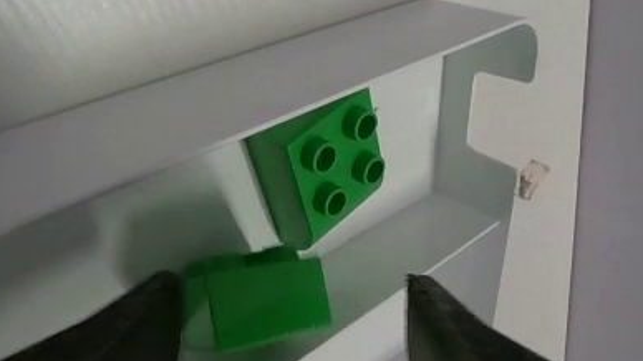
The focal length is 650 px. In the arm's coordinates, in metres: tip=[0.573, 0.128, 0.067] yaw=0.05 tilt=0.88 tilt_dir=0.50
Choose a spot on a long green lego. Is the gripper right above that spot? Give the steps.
Long green lego: at (249, 300)
Going straight down, the gripper lands at: (277, 279)
Error right in the image ~ -0.007 m
Error up in the image ~ -0.003 m
Image right, in the arm's axes = (cos(yaw), sin(yaw)) = (cos(0.05), sin(0.05)) = (0.999, 0.050)
Image up, in the arm's axes = (-sin(yaw), cos(yaw)) = (-0.050, 0.999)
Move = error right * image right + error up * image up = -0.007 * (0.999, 0.050) + (-0.003) * (-0.050, 0.999) = (-0.007, -0.003) m
New position = tip + move = (0.573, 0.128) + (-0.007, -0.003) = (0.566, 0.125) m
Length of the move = sqrt((-0.007)**2 + (-0.003)**2) = 0.008 m
Lined up (within 0.02 m)? 0.008 < 0.02, so yes
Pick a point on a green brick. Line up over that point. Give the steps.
Green brick: at (319, 163)
Going straight down, the gripper lands at: (277, 279)
Error right in the image ~ 0.034 m
Error up in the image ~ 0.012 m
Image right, in the arm's axes = (cos(yaw), sin(yaw)) = (cos(0.05), sin(0.05)) = (0.999, 0.050)
Image up, in the arm's axes = (-sin(yaw), cos(yaw)) = (-0.050, 0.999)
Move = error right * image right + error up * image up = 0.034 * (0.999, 0.050) + 0.012 * (-0.050, 0.999) = (0.033, 0.014) m
New position = tip + move = (0.573, 0.128) + (0.033, 0.014) = (0.606, 0.142) m
Length of the move = sqrt(0.033**2 + 0.014**2) = 0.036 m
Lined up before the move (within 0.02 m)? 0.036 >= 0.02, so no
